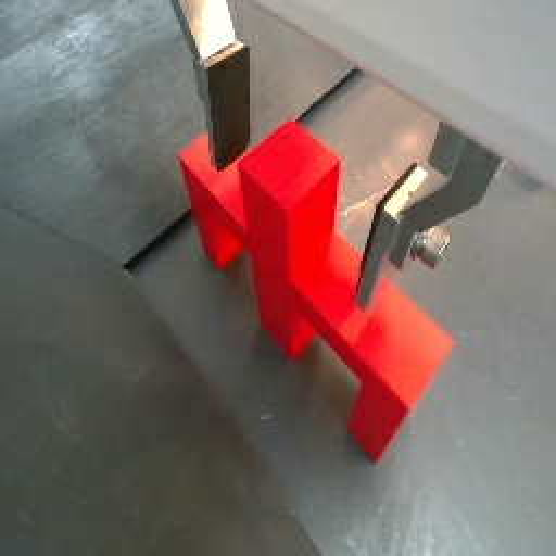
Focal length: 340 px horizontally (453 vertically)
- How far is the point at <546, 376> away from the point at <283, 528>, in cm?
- About 16.4 centimeters
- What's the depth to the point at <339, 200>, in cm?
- About 26.3 centimeters
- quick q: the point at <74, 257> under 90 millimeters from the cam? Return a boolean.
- False
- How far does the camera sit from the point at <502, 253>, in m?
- About 0.233 meters
